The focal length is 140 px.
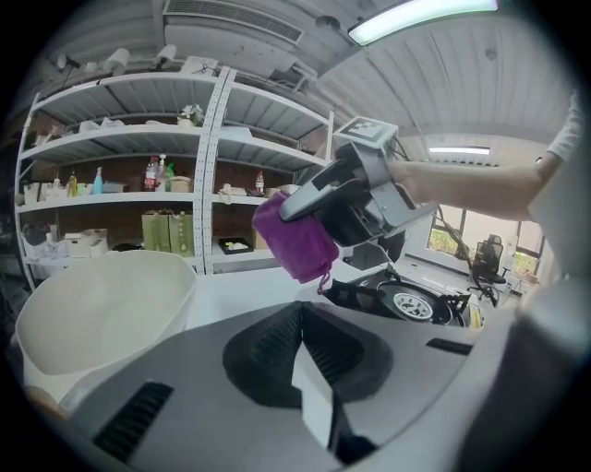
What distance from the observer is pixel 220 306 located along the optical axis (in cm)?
24.4

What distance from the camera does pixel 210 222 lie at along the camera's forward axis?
83.0cm

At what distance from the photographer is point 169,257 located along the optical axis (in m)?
0.23

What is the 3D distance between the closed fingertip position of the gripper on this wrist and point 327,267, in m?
0.07

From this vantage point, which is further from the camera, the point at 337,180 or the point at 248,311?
the point at 248,311

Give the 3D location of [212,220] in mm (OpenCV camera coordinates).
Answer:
(-917, -163, 1368)

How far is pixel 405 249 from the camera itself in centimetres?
357.5

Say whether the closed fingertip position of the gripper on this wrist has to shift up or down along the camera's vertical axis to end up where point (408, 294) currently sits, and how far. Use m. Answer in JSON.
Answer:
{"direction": "down", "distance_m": 0.053}

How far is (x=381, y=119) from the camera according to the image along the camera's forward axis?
1.97 metres

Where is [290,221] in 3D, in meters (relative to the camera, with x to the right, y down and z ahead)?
(-0.010, -0.018, 0.179)

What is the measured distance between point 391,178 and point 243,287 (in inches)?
14.26

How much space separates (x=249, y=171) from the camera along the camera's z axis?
1462mm

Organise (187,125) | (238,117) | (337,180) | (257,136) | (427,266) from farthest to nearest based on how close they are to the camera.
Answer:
(427,266) > (257,136) > (238,117) > (187,125) > (337,180)

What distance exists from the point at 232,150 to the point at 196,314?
4.101ft

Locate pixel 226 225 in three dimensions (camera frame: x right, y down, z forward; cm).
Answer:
(-80.0, -11.7, 146.8)

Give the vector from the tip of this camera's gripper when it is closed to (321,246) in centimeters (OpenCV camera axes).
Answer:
(2.2, -4.0, 6.0)

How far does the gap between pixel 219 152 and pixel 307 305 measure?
1.43 meters

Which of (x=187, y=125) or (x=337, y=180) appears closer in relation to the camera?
(x=337, y=180)

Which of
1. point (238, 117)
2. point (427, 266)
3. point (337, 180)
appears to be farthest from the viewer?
point (427, 266)

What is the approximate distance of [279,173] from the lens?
5.420ft

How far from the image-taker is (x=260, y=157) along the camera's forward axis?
1.20 m

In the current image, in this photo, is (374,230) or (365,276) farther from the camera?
(365,276)

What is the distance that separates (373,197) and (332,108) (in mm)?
2295

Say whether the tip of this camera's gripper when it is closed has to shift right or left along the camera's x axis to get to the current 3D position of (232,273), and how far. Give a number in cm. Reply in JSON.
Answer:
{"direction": "left", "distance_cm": 20.0}

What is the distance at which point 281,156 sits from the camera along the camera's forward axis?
1.12 meters

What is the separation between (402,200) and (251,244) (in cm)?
119.8

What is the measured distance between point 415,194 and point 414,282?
0.22 m
